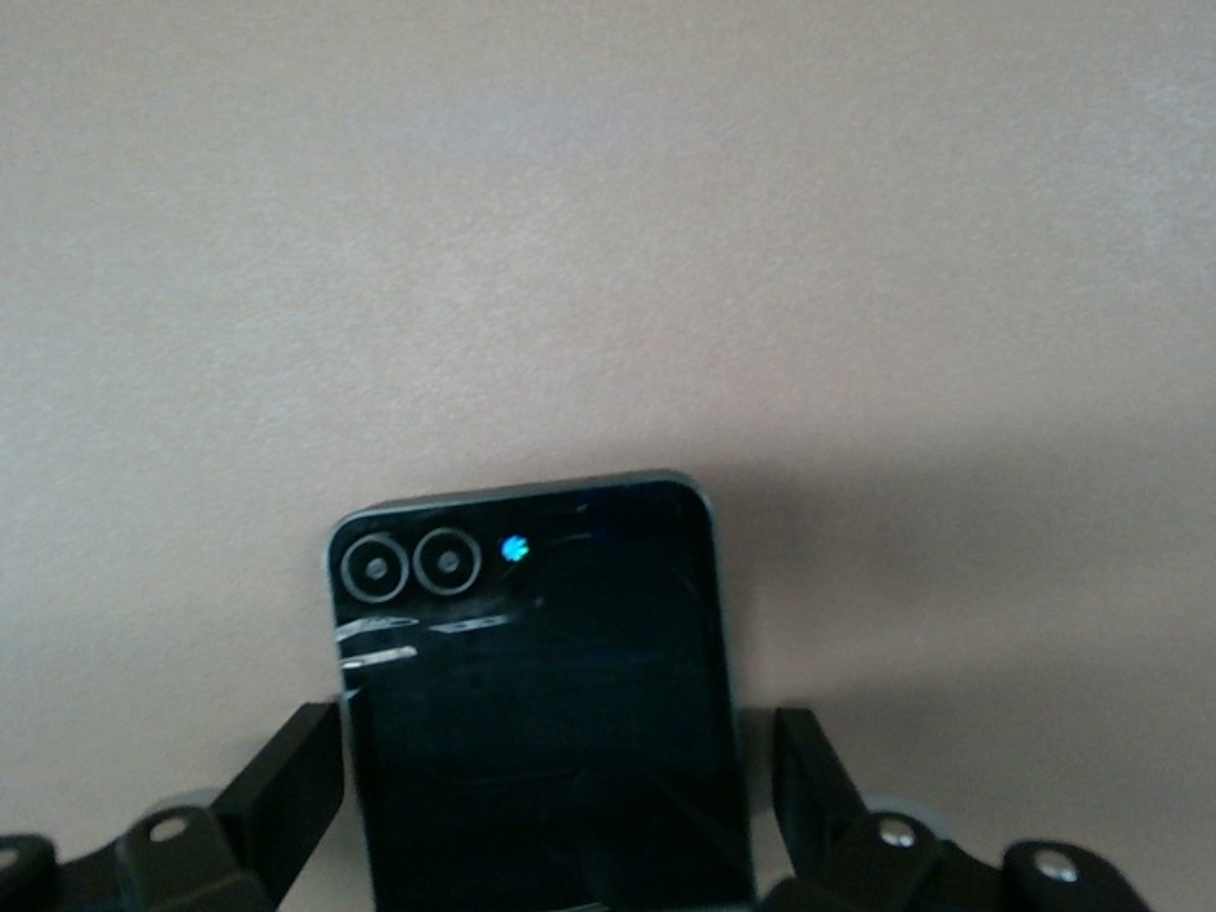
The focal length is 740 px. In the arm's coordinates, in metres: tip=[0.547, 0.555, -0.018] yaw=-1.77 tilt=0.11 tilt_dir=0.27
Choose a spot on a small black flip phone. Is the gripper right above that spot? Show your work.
Small black flip phone: at (534, 705)
Going straight down, the gripper lands at: (564, 726)
Offset right in the picture ≈ -0.001 m
Offset up in the picture ≈ 0.016 m
Picture right, in the arm's axes = (cos(yaw), sin(yaw)) = (cos(-1.77), sin(-1.77)) = (-0.198, -0.980)
Picture up, in the arm's axes = (-sin(yaw), cos(yaw)) = (0.980, -0.198)
Move = offset right * picture right + offset up * picture up = -0.001 * (-0.198, -0.980) + 0.016 * (0.980, -0.198) = (0.016, -0.002) m
Goal = tip + move = (0.547, 0.555) + (0.016, -0.002) = (0.563, 0.553) m
Distance to move = sqrt(0.016^2 + (-0.002)^2) = 0.016 m
Lined up (within 0.02 m)? 0.016 < 0.02, so yes
